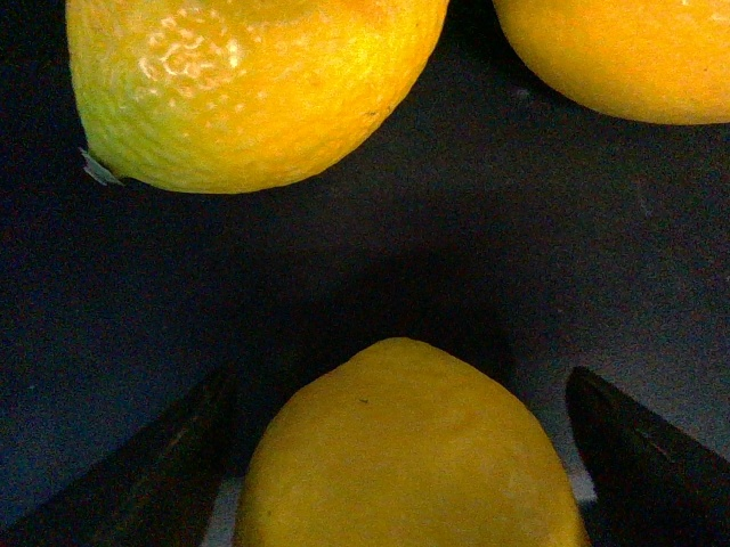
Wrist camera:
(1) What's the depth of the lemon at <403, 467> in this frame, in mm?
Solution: ~65 mm
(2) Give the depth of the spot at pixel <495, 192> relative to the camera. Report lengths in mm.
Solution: ~116 mm
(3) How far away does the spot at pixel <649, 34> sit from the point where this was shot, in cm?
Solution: ~7.4 cm
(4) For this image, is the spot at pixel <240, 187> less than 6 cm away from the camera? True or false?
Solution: false
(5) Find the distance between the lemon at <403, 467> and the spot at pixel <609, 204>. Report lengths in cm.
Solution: ~9.0 cm
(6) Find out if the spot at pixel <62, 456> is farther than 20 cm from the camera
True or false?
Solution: false
